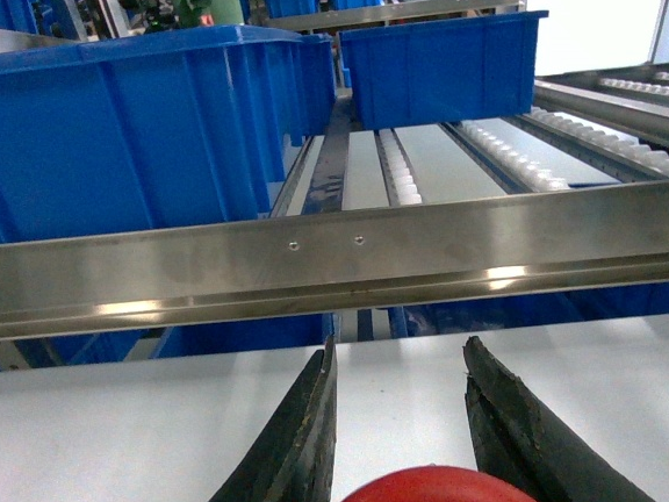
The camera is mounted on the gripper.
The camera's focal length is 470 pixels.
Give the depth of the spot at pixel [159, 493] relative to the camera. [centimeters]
40.0 cm
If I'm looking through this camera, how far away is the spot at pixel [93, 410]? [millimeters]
489 mm
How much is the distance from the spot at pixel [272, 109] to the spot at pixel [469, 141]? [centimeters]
39.5 cm
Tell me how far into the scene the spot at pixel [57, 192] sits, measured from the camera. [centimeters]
41.2 cm
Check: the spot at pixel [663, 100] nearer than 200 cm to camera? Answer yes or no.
yes
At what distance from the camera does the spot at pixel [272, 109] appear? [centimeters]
48.9 cm
